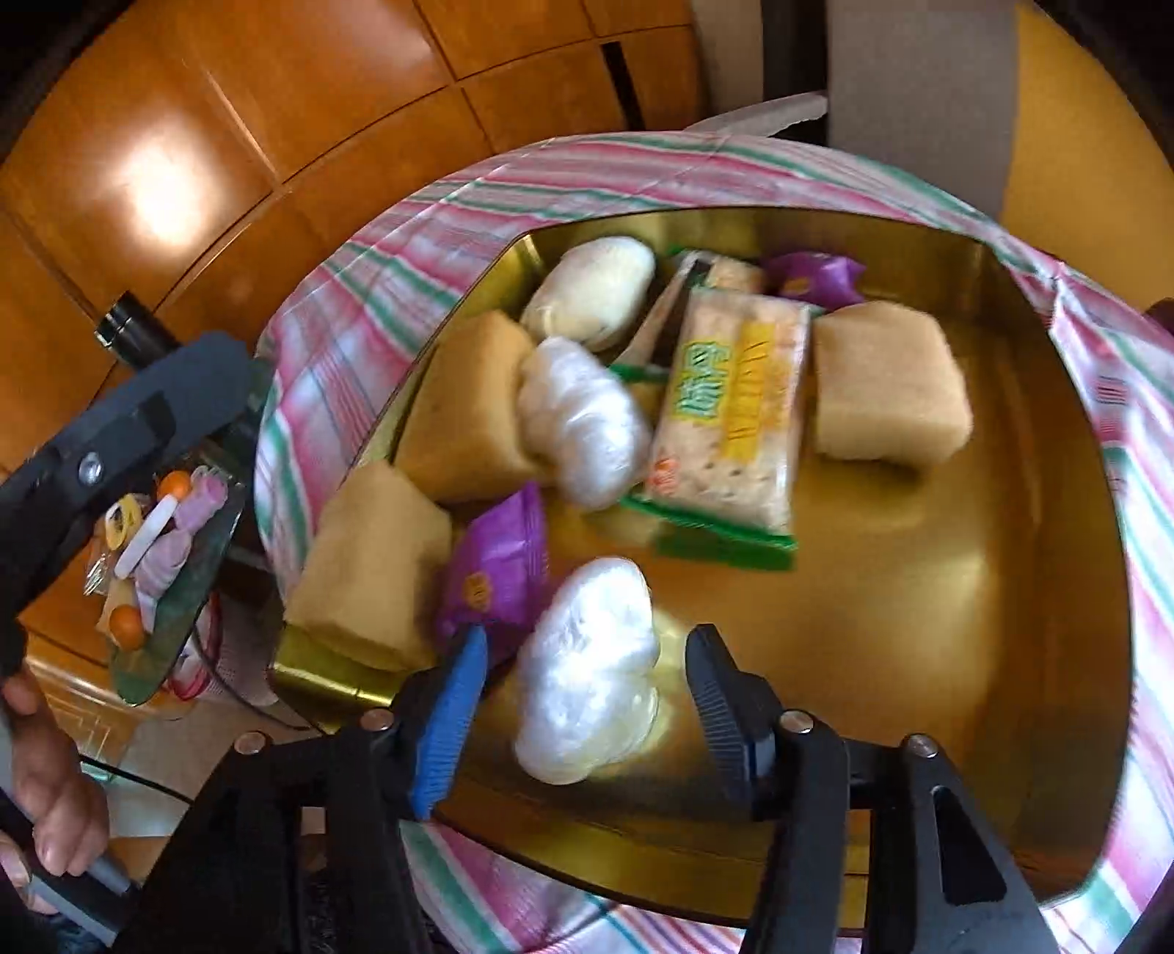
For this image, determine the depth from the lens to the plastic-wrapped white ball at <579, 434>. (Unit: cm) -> 15.9
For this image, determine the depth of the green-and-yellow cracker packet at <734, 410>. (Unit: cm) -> 14.6
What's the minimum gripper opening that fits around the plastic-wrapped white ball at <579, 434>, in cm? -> 4.2
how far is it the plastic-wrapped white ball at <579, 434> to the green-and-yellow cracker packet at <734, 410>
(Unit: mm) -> 55
